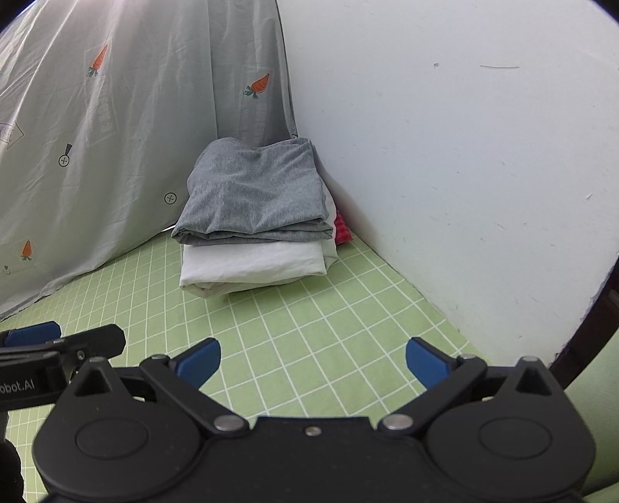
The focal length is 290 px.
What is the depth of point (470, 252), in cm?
25.4
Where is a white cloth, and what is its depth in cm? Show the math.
Location: (218, 269)
Opposite edges: (256, 243), (260, 286)
Apparent span = √((260 − 256)² + (286 − 243)²) = 43 px
True span ≈ 5.8 cm
Distance from the camera = focal length × true span / apparent span = 290 × 5.8 / 43 = 39.1 cm
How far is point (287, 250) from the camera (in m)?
0.38
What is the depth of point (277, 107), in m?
0.53
